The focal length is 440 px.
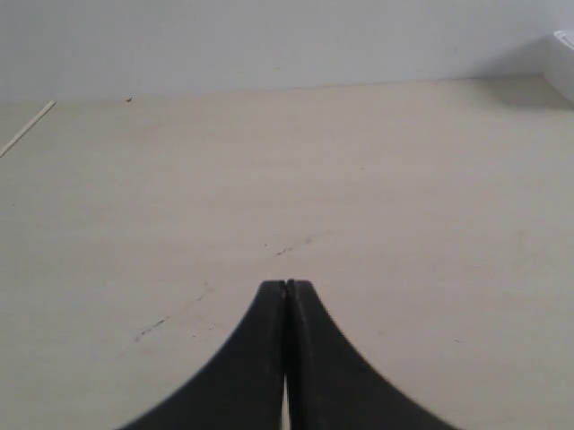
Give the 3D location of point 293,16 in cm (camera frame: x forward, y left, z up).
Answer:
(61.2, -1.1, 24.7)

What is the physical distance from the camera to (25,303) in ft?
1.172

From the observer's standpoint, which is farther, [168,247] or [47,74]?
[47,74]

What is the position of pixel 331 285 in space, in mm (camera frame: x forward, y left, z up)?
(348, -36, -71)

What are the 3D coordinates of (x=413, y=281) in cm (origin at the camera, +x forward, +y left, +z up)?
(34.5, -10.0, -6.8)

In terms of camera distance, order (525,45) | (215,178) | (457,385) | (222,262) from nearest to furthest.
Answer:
(457,385) < (222,262) < (215,178) < (525,45)

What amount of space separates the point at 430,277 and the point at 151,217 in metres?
0.266

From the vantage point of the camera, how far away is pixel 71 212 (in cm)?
45.4

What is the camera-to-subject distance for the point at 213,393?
0.067 metres

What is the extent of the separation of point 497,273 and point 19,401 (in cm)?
34.9

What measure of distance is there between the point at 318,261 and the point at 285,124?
0.858 ft

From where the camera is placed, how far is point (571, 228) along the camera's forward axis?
38.1cm

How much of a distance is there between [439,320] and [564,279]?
0.351 ft

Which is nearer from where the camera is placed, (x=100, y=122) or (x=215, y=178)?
(x=215, y=178)

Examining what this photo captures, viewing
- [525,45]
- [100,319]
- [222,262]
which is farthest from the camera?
[525,45]

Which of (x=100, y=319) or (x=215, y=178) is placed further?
(x=215, y=178)

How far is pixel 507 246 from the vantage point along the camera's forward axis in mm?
369

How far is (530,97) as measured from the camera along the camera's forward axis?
59.5 cm

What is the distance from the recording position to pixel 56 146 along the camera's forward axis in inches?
22.70

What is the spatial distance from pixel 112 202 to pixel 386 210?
0.918 ft

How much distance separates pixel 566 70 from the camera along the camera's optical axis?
1.864 ft

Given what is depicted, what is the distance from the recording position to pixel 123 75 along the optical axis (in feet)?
2.208

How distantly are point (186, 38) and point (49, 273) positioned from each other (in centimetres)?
39.0
